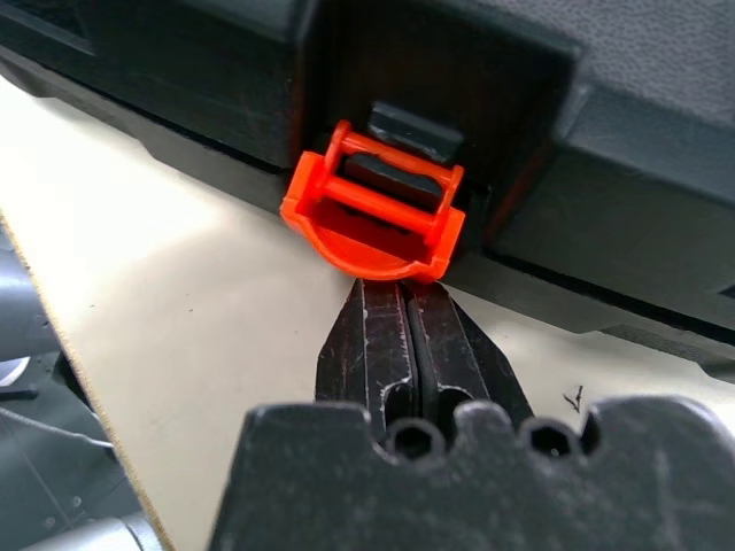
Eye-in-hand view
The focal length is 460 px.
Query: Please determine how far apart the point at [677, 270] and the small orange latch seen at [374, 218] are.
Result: about 1.8 inches
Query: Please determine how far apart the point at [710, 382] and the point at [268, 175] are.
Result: about 4.6 inches
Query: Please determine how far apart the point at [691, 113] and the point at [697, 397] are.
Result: about 3.5 inches
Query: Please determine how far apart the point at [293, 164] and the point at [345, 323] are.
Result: about 1.1 inches
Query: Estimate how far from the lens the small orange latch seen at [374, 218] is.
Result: about 3.1 inches
